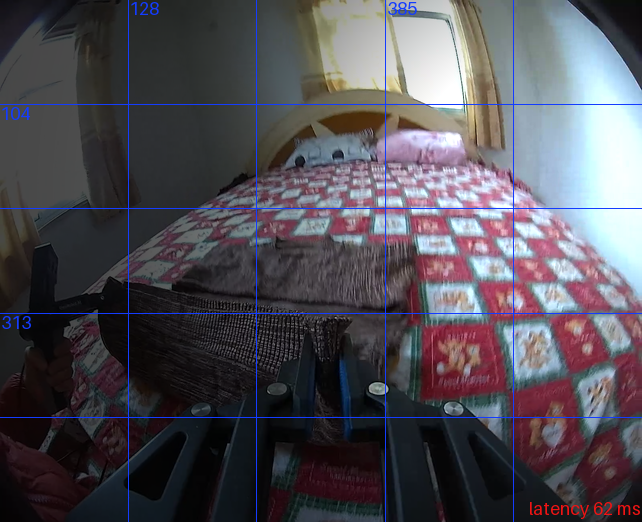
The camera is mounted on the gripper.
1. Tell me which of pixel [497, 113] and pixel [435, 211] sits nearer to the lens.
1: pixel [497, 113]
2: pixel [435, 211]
2
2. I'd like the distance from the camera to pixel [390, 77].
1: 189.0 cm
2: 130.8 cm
2
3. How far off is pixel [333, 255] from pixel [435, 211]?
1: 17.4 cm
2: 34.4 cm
2
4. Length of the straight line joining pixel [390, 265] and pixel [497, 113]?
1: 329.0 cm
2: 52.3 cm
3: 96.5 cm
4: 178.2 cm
4
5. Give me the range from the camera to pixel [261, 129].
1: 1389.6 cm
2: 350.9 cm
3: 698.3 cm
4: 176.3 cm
4
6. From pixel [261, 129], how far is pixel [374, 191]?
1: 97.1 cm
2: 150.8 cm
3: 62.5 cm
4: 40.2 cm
2
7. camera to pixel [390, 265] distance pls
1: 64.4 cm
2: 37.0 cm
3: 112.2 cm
2
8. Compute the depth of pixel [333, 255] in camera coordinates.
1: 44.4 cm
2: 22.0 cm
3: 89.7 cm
1
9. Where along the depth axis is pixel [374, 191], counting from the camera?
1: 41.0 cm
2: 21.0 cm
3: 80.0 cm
3
